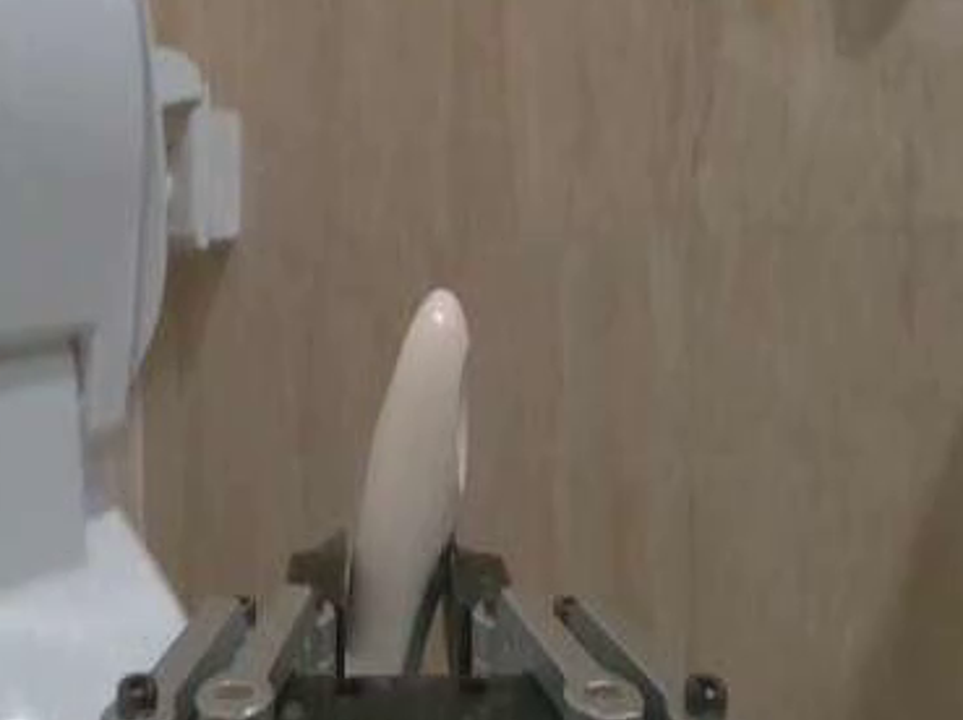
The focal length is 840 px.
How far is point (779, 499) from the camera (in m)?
0.510
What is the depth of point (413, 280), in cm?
66.2
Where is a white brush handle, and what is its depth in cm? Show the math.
Pixel: (416, 460)
Edge pixels: (367, 476), (459, 493)
Apparent size = sqrt((459 - 367)^2 + (493 - 476)^2) = 94 px
True size ≈ 2.2 cm
Depth = focal length * true size / apparent size = 840 * 2.2 / 94 = 19.7 cm
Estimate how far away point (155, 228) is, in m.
0.422
